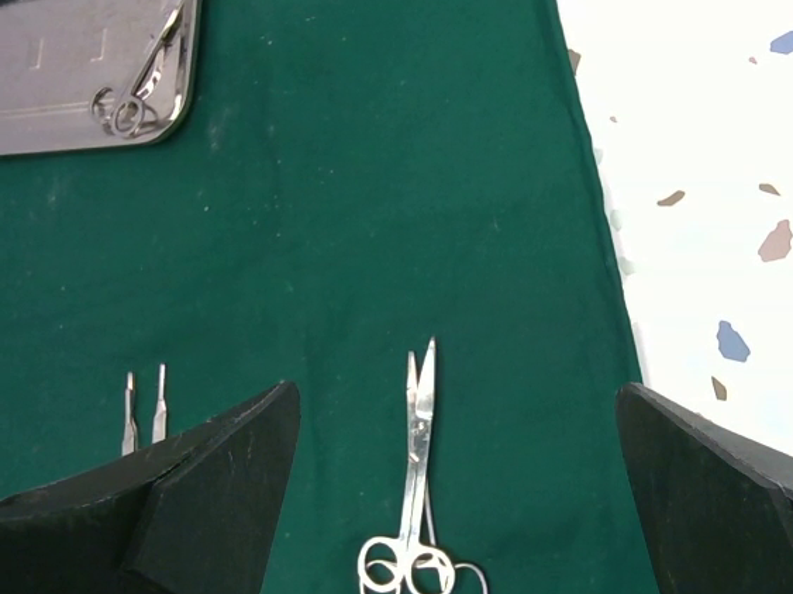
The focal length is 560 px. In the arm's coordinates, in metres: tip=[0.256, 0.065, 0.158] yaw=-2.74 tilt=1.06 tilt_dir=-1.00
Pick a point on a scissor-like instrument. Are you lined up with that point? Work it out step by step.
Scissor-like instrument: pixel (414, 555)
Spot straight below the gripper: (541, 409)
Error right in the picture ≈ -0.068 m
Error up in the picture ≈ -0.076 m
Picture right, in the arm's axes = (cos(yaw), sin(yaw)) = (cos(-2.74), sin(-2.74)) = (-0.920, -0.391)
Picture up, in the arm's axes = (-sin(yaw), cos(yaw)) = (0.391, -0.920)
Move = error right × picture right + error up × picture up = -0.068 × (-0.920, -0.391) + (-0.076) × (0.391, -0.920) = (0.033, 0.097) m
New position = tip + move = (0.256, 0.065) + (0.033, 0.097) = (0.289, 0.162) m
Distance to move = √(0.033² + 0.097²) = 0.102 m
Lined up (within 0.02 m)? 0.102 ≥ 0.02, so no
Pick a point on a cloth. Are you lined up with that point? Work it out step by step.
Cloth: pixel (373, 185)
Spot straight below the gripper: (541, 409)
Error right in the picture ≈ -0.094 m
Error up in the picture ≈ 0.130 m
Picture right, in the arm's axes = (cos(yaw), sin(yaw)) = (cos(-2.74), sin(-2.74)) = (-0.920, -0.391)
Picture up, in the arm's axes = (-sin(yaw), cos(yaw)) = (0.391, -0.920)
Move = error right × picture right + error up × picture up = -0.094 × (-0.920, -0.391) + 0.130 × (0.391, -0.920) = (0.137, -0.083) m
New position = tip + move = (0.256, 0.065) + (0.137, -0.083) = (0.393, -0.018) m
Distance to move = √(0.137² + (-0.083)²) = 0.160 m
Lined up (within 0.02 m)? 0.160 ≥ 0.02, so no
